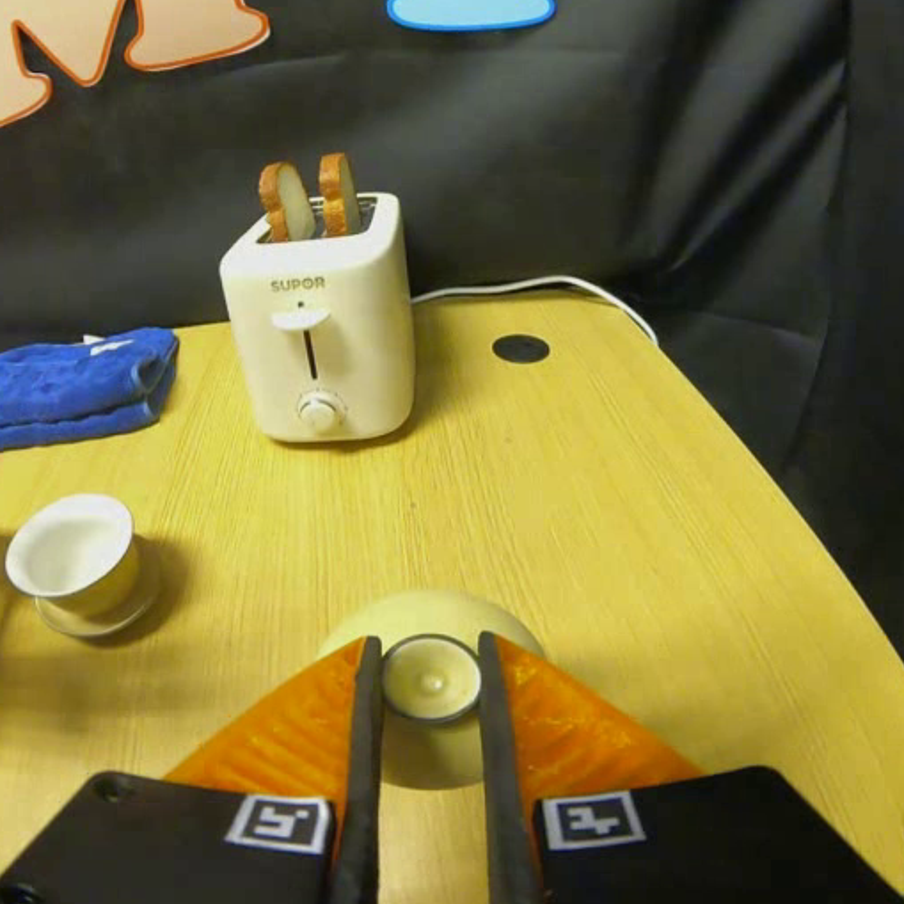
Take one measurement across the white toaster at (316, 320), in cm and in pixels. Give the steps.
Real span ~ 13.0 cm
Edge pixels: (232, 330), (410, 310)
Span in the image = sqrt((410 - 232)**2 + (330 - 310)**2) = 179 px
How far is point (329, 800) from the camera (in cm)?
7.0
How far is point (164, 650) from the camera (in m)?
0.286
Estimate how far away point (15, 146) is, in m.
0.487
